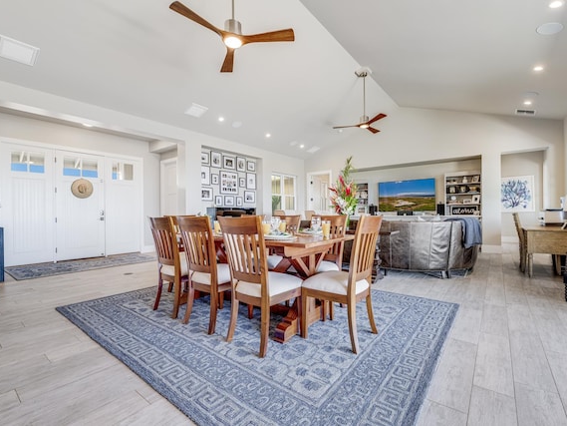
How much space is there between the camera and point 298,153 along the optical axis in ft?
29.0

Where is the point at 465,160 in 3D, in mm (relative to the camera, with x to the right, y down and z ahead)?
(4854, -1406, 7060)

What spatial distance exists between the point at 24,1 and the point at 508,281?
263 inches

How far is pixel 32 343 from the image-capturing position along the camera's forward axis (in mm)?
2232

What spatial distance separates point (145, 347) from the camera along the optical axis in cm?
208

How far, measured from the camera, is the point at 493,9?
2.66 metres

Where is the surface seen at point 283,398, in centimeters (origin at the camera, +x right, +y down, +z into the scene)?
(0, 99, 146)

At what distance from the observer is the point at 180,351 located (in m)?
2.00

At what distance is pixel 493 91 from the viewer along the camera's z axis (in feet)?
15.3

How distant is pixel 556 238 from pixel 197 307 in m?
4.73

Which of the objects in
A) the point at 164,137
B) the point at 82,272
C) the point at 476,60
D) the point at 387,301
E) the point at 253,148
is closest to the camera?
the point at 387,301

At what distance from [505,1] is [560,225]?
3.68 metres

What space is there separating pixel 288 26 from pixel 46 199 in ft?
18.8

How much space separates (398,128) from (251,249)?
279 inches

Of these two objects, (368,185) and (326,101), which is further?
(368,185)

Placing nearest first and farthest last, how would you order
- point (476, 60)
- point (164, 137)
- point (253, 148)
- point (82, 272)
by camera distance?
1. point (476, 60)
2. point (82, 272)
3. point (164, 137)
4. point (253, 148)

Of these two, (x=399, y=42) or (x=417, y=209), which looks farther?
(x=417, y=209)

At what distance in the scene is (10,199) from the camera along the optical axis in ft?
17.6

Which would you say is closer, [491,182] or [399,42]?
[399,42]

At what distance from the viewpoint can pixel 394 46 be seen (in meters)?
3.96

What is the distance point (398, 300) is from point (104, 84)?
513 centimetres

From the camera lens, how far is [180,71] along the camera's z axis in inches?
174

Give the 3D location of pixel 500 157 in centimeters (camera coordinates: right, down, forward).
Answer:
(556, -143, 674)
